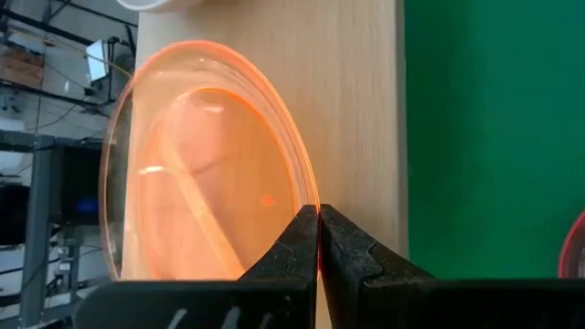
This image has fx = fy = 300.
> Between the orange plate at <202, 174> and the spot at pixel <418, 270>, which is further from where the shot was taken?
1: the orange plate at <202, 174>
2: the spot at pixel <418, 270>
1
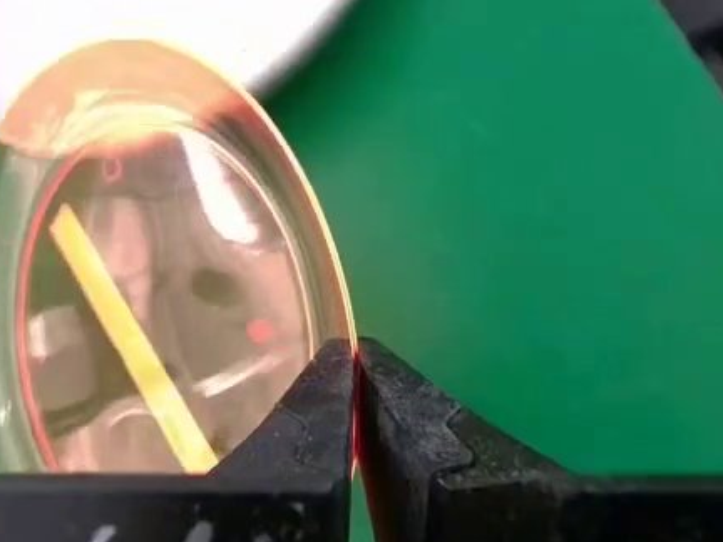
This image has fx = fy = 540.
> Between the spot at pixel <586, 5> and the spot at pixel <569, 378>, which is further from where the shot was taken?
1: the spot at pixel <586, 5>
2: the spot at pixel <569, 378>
1
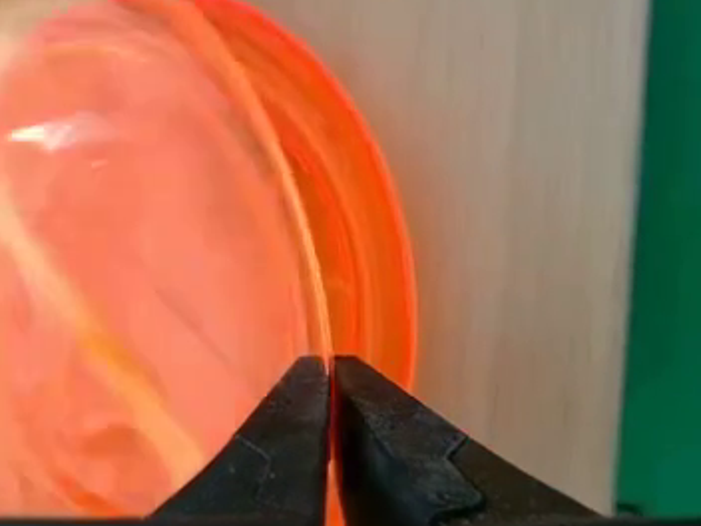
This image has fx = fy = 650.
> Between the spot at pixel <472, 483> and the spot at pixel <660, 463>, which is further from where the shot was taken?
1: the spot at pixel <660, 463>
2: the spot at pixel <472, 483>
1
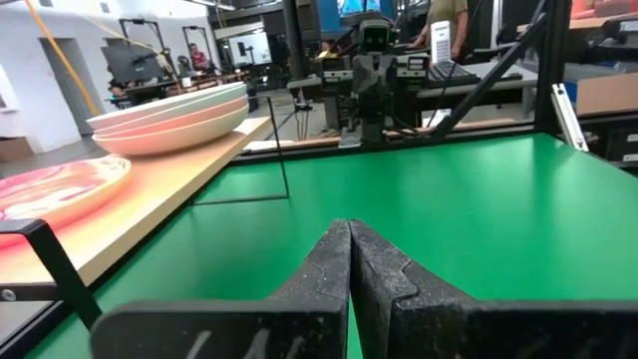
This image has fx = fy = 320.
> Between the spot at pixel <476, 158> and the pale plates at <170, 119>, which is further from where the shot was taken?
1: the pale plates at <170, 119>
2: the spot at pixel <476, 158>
2
